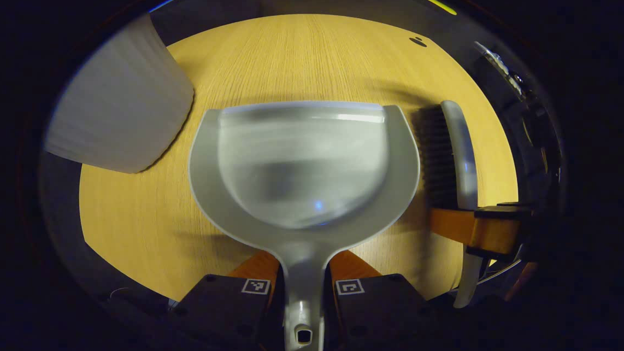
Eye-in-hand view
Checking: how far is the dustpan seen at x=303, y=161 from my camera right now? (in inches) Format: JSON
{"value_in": 5.6}
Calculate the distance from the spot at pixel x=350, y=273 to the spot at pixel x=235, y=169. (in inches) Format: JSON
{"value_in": 4.9}
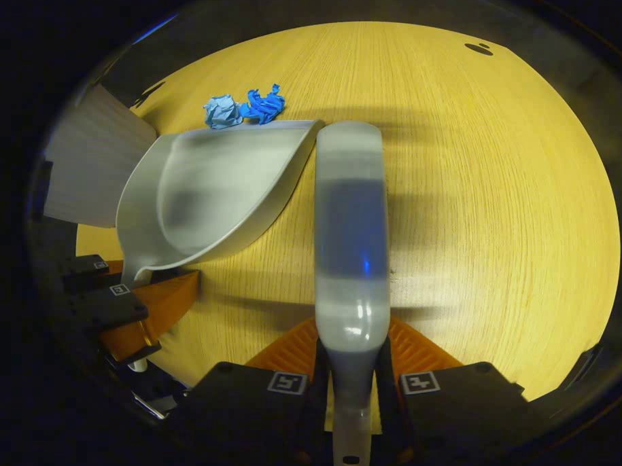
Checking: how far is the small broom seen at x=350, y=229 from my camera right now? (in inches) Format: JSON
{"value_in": 3.7}
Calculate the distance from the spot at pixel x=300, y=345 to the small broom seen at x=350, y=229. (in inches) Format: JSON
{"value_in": 2.9}
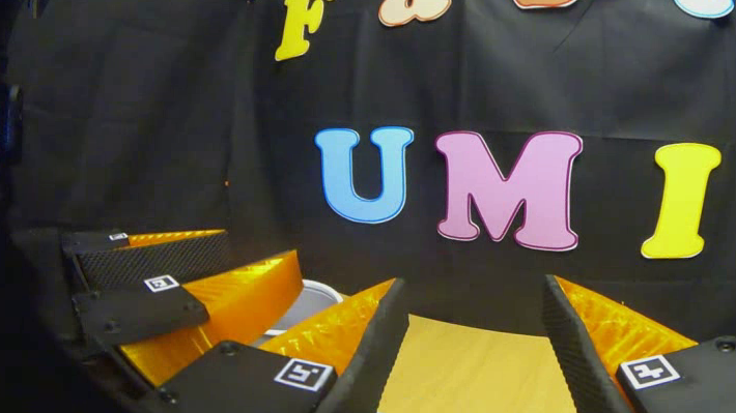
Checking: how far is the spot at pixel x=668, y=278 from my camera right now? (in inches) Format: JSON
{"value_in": 19.2}
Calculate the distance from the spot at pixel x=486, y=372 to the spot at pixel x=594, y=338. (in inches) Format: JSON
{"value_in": 25.9}
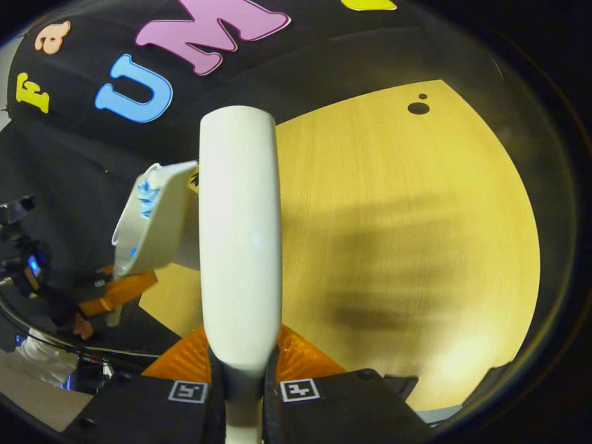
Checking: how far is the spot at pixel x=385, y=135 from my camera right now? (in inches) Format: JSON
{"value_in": 16.8}
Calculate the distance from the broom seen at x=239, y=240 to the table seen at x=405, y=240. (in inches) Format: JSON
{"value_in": 12.0}
